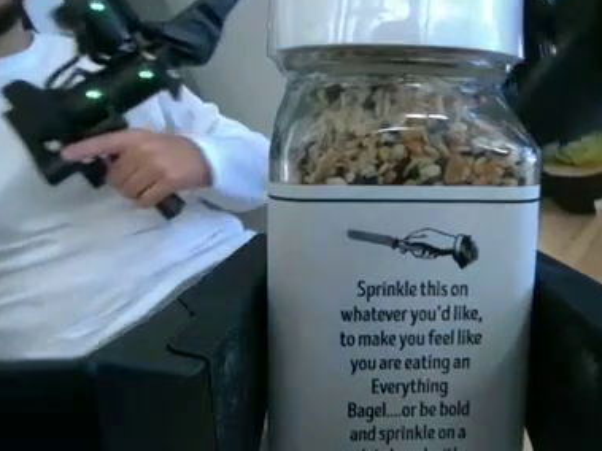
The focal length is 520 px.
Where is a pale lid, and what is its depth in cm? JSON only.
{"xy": [375, 0], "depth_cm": 6.9}
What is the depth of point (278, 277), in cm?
7.7
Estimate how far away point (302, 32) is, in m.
0.073
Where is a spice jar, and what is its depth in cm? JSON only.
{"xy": [402, 210], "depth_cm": 7.0}
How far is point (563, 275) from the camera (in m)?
0.083
